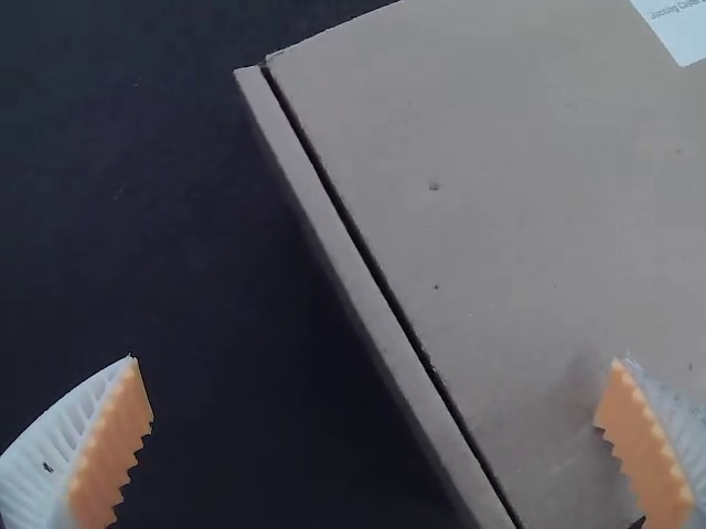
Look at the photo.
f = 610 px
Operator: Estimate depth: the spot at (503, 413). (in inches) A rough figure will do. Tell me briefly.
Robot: The spot at (503, 413) is at a depth of 5 in.
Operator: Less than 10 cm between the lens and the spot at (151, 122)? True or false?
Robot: False.
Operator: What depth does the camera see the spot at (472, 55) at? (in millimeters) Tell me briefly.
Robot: In this image, the depth of the spot at (472, 55) is roughly 131 mm.
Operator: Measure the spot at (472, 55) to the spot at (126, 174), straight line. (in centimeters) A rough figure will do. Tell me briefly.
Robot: The distance separating the spot at (472, 55) and the spot at (126, 174) is roughly 15 cm.
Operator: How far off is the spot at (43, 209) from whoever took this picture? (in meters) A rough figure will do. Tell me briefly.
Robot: The range from the camera to the spot at (43, 209) is 0.21 m.
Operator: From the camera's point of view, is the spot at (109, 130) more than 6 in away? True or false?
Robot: True.
